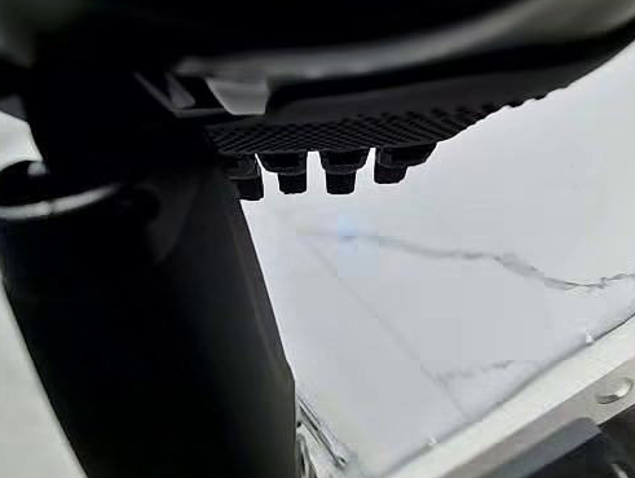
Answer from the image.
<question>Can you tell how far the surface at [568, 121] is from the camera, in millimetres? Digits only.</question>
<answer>449</answer>
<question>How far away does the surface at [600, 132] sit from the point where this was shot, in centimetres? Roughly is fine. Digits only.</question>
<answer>44</answer>
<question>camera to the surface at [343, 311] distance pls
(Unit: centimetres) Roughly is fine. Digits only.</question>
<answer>53</answer>
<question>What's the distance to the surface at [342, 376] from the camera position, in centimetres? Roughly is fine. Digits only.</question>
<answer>53</answer>
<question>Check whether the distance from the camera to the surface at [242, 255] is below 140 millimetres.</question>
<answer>Yes</answer>
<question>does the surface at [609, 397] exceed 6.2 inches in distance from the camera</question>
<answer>Yes</answer>
